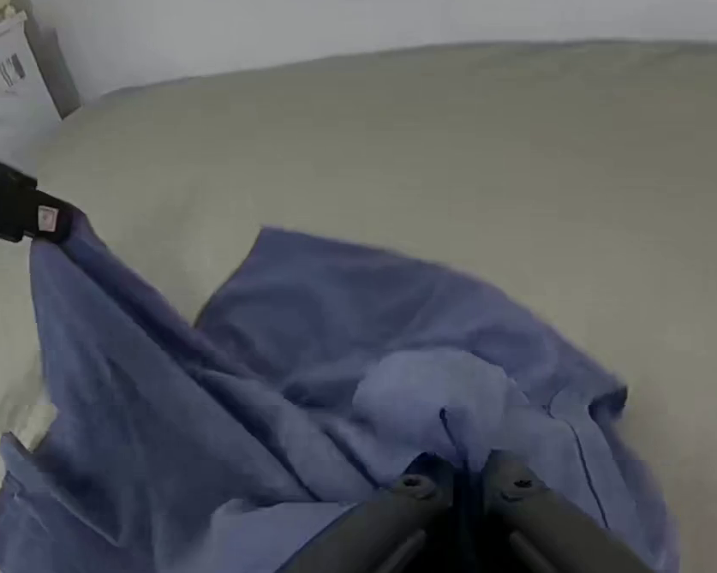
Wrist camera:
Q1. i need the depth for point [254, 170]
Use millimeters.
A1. 624 mm

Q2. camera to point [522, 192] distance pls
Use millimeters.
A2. 439 mm

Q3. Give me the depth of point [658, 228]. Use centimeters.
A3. 35.0 cm

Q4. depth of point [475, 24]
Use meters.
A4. 0.840 m

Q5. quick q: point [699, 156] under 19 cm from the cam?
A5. no

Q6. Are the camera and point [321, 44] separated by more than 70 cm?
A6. yes

